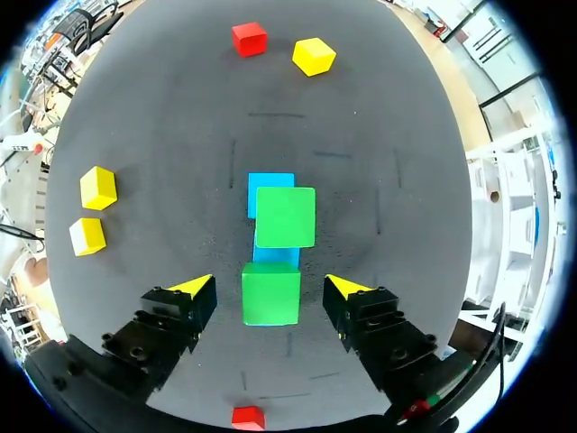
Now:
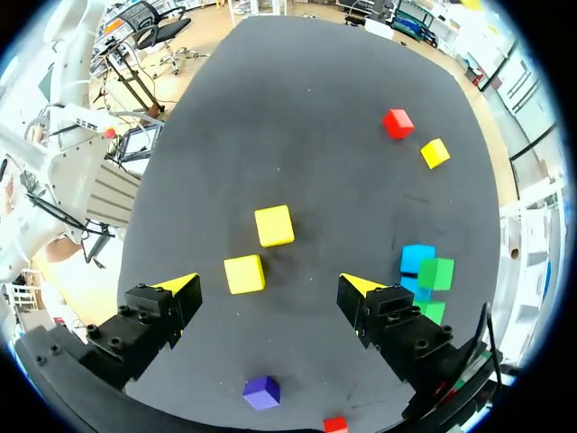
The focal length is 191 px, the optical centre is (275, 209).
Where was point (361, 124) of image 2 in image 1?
[203, 56]
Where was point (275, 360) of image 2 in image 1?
hidden
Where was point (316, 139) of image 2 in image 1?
[148, 91]
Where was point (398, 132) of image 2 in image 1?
[244, 46]
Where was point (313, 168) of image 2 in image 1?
[138, 120]
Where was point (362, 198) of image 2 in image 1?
[184, 133]
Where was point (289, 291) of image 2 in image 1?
[124, 253]
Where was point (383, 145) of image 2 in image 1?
[226, 68]
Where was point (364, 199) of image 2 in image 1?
[187, 134]
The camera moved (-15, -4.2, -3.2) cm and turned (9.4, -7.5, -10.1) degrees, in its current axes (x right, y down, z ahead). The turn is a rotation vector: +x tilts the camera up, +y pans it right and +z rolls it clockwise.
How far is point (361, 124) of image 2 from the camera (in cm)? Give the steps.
In image 1: (203, 56)
Lens distortion: too large to triangulate
Estimated depth ≈ 22.3 cm
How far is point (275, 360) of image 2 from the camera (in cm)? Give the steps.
In image 1: hidden, so can't triangulate
Estimated depth ≈ 16.3 cm
